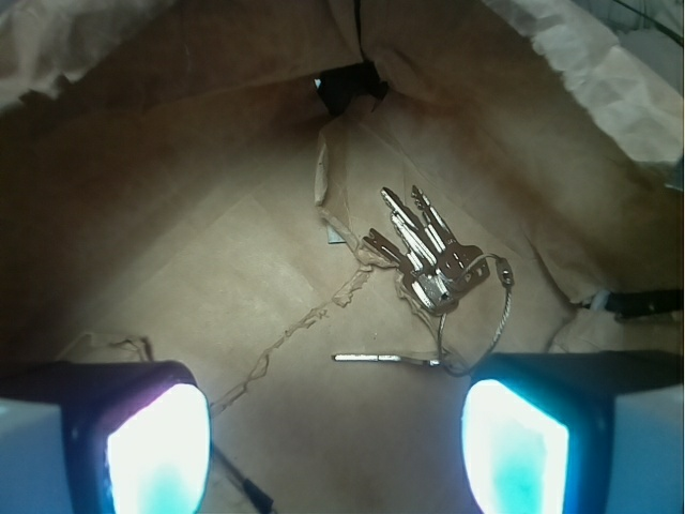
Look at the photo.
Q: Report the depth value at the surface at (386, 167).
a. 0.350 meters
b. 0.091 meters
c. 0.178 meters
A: c
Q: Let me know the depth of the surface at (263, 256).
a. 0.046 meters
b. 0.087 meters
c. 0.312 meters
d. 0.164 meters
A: d
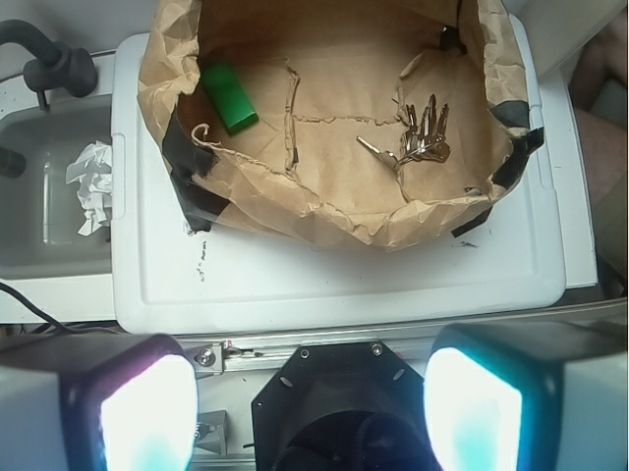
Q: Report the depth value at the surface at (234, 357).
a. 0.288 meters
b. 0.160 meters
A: a
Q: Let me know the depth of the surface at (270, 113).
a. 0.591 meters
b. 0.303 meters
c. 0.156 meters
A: b
